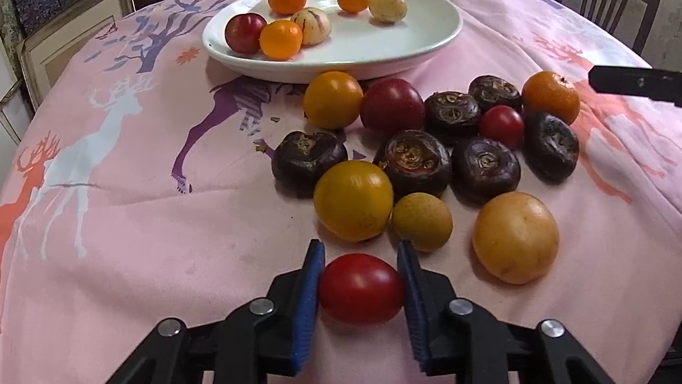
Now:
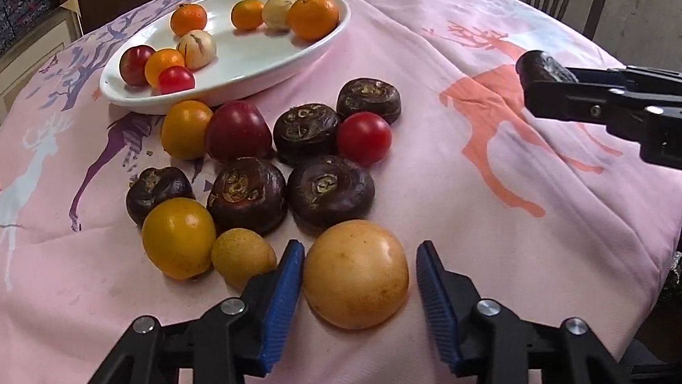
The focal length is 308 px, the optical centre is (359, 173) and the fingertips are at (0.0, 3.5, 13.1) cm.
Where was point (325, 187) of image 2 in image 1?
[487, 163]
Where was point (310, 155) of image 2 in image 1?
[459, 136]
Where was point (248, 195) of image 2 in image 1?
[423, 164]
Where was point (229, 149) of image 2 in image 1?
[388, 122]
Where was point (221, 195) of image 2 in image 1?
[394, 163]
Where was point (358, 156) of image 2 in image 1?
[502, 141]
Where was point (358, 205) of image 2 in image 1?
[514, 181]
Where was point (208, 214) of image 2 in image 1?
[387, 178]
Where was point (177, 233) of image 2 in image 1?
[369, 193]
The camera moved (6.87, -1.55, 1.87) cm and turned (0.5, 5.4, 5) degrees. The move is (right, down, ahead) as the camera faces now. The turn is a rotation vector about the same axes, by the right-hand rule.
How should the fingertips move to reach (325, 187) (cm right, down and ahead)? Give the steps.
Match in image 1: (487, 163)
Lens distortion: too large to triangulate
Estimated depth: about 14.2 cm
Right of the camera = (x - centre x) * depth / focal length = (325 - 359) * 14.2 / 308 = -1.6 cm
Down from the camera = (y - centre y) * depth / focal length = (187 - 173) * 14.2 / 308 = 0.6 cm
Offset = (right, down, depth) - fingertips = (-1.6, 0.6, 14.2) - (0.0, 3.5, 13.1) = (-1.6, -2.9, 1.1) cm
Would the fingertips close on that exact spot? no
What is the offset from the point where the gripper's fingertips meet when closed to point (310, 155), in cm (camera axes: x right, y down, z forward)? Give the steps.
Match in image 1: (459, 136)
Lens distortion: small
Corrected for the turn = (459, 136) rotated by (-0.5, -5.4, -5) degrees = (424, 133)
Disparity in x = 424 - 310 = 114 px
Pixels from centre = 424 - 359 = 65 px
Depth = (focal length * move right - pixels from centre * move ahead) / disparity = (308 * 6.87 - 65 * 1.87) / 114 = (2115.96 - 121.55) / 114 = 1994.41 / 114 = 17.5 cm
Right of the camera = (x - centre x) * depth / focal length = (310 - 359) * 17.5 / 308 = -2.8 cm
Down from the camera = (y - centre y) * depth / focal length = (155 - 173) * 17.5 / 308 = -1.0 cm
Offset = (right, down, depth) - fingertips = (-2.8, -1.0, 17.5) - (0.0, 3.5, 13.1) = (-2.8, -4.5, 4.4) cm
Would the fingertips close on that exact spot? no
